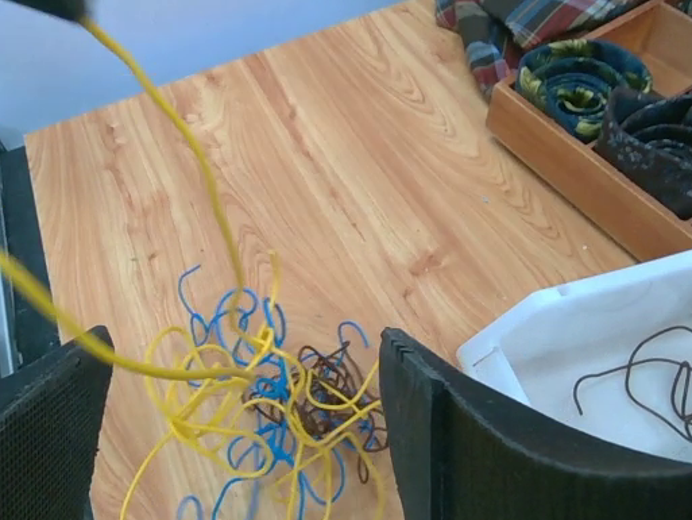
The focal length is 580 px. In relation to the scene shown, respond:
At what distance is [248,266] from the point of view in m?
0.46

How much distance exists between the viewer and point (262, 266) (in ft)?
1.51

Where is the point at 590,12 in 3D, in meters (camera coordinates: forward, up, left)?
(0.547, 0.219, -0.214)

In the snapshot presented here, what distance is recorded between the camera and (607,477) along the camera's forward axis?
0.06 m

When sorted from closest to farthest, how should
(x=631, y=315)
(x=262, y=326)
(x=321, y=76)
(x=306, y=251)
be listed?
1. (x=631, y=315)
2. (x=262, y=326)
3. (x=306, y=251)
4. (x=321, y=76)

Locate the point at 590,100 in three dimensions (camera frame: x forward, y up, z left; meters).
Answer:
(0.483, 0.125, -0.189)

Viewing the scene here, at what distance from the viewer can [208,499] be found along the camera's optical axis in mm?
358

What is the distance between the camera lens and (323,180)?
512mm

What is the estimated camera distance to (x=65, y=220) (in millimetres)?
494

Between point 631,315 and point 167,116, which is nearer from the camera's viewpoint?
point 631,315

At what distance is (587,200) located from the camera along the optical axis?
0.46 metres

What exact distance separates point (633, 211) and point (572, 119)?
0.08m

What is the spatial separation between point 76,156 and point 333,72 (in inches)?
10.71

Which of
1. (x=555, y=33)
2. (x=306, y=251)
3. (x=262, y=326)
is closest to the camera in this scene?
(x=262, y=326)

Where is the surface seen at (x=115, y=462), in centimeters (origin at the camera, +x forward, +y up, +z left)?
(37.0, -13.6, 15.5)

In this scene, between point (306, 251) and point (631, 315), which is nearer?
point (631, 315)

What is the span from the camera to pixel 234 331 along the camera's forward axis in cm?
42.8

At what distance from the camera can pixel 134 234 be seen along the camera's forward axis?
483 millimetres

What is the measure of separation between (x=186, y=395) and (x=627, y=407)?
0.29 meters

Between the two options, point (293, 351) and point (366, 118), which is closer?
point (293, 351)

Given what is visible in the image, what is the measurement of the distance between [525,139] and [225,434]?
1.062ft

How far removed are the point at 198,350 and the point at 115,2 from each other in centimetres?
37.4

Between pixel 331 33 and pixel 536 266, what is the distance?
34.9cm
